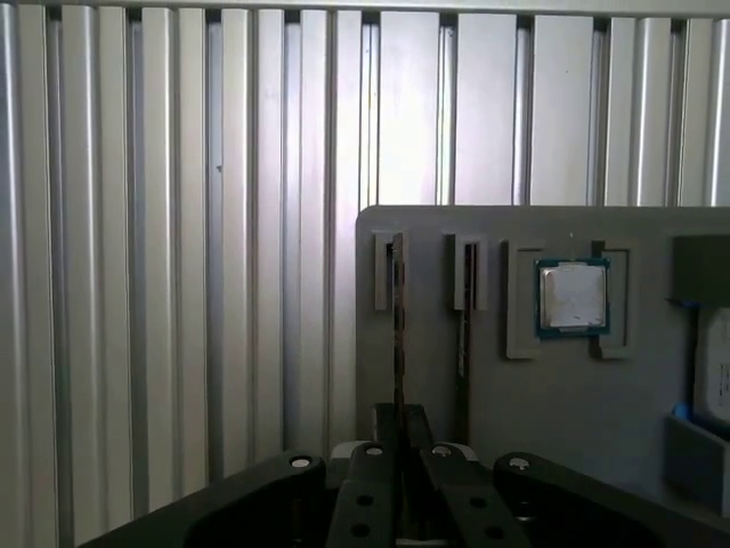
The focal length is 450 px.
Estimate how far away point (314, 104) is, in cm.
22.7
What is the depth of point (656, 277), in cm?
22.8
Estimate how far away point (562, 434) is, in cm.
23.2
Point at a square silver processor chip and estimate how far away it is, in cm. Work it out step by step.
Pixel: (572, 285)
Opposite edges: (540, 296), (606, 296)
Size in the image = 606 - 540 = 66 px
Physical size ≈ 3.3 cm
Distance from the camera = focal length * physical size / size in the image = 450 * 3.3 / 66 = 22.5 cm
